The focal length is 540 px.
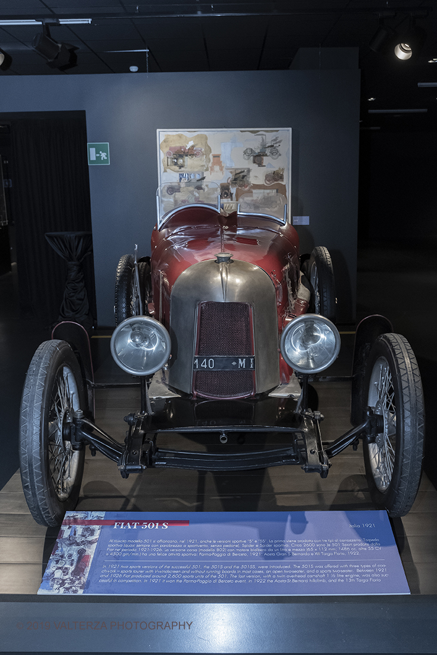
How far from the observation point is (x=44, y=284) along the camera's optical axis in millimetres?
7777

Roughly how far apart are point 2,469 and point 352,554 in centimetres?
205

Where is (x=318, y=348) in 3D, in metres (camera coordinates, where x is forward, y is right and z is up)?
(2.41, 0.45, -0.09)

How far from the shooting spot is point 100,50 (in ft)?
24.0

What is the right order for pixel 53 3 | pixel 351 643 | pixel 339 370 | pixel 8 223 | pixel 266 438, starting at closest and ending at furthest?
pixel 351 643 < pixel 266 438 < pixel 339 370 < pixel 53 3 < pixel 8 223

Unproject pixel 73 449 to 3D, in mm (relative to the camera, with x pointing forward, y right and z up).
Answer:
(2500, -671, -563)

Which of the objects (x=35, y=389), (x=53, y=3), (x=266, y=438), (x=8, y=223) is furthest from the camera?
(x=8, y=223)

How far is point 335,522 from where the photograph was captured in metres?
2.29

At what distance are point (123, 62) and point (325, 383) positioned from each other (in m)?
6.10

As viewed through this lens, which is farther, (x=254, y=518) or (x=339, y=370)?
(x=339, y=370)

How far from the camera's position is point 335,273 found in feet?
21.1

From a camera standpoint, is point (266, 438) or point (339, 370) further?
point (339, 370)

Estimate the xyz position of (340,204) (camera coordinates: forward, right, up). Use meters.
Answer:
(6.26, 1.41, 1.42)

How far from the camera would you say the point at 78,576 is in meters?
2.02

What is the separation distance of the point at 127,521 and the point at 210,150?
470 cm

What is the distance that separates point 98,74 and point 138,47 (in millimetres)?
1597

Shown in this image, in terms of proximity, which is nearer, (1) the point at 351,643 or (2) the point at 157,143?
(1) the point at 351,643

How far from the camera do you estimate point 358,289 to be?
8586mm

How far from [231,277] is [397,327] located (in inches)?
159

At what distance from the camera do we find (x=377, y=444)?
2.70 metres

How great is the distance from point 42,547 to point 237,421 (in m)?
1.04

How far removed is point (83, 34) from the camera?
6.61m

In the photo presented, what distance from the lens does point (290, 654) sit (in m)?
1.80
